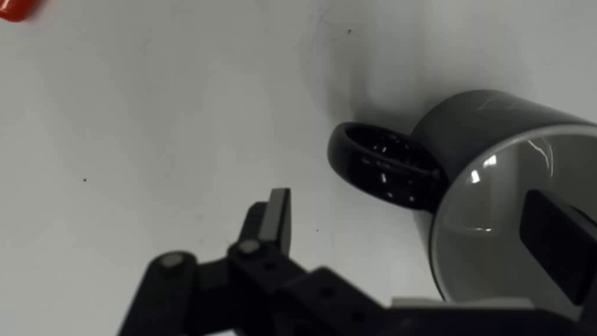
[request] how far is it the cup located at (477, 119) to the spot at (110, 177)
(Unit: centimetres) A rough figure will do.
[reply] Around 21 cm.
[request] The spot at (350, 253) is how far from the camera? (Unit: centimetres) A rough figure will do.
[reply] Around 26 cm.
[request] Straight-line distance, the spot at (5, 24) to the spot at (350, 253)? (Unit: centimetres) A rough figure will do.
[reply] Around 23 cm.
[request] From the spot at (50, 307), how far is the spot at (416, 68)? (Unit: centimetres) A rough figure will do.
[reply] Around 28 cm.
